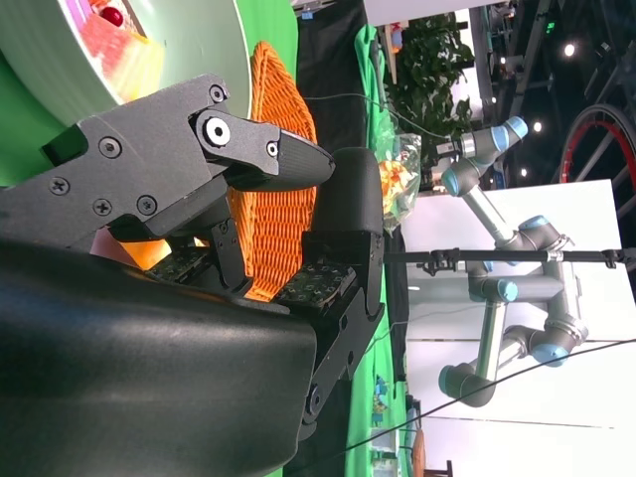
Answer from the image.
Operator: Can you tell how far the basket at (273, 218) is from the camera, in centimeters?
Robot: Roughly 53.1 centimeters.
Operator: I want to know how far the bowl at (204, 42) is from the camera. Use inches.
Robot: Depth: 13.8 inches.
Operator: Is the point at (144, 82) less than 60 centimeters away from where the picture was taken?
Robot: Yes.
